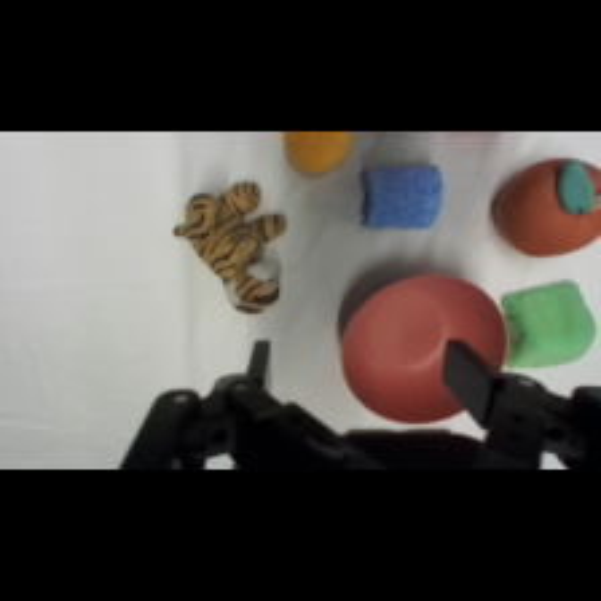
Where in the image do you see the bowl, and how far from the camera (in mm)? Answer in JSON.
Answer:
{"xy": [419, 347], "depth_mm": 411}

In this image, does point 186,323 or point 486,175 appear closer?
point 486,175

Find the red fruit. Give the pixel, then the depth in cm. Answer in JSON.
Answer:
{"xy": [545, 207], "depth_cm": 30.1}

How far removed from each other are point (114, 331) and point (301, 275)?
25.1cm

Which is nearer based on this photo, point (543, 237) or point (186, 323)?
point (543, 237)

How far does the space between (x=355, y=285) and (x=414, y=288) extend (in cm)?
6.8

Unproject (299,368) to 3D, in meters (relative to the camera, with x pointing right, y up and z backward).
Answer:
(-0.003, -0.085, -0.426)

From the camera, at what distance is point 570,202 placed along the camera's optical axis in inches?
11.46

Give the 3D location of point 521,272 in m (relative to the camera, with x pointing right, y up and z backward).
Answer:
(0.259, 0.038, -0.382)

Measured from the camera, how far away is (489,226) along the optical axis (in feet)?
1.205

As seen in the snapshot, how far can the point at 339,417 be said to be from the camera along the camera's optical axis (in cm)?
44.8

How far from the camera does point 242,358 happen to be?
0.423 metres

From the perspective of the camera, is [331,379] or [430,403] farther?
[331,379]

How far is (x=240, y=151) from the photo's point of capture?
34.8cm

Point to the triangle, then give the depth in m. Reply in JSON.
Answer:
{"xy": [548, 325], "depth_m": 0.361}

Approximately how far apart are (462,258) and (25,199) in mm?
504

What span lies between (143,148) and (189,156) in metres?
0.049

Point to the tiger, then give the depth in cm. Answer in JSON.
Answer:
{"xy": [234, 245], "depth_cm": 31.3}

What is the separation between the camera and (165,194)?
1.189 feet

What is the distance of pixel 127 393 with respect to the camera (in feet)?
1.447

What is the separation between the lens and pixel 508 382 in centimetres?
10.9
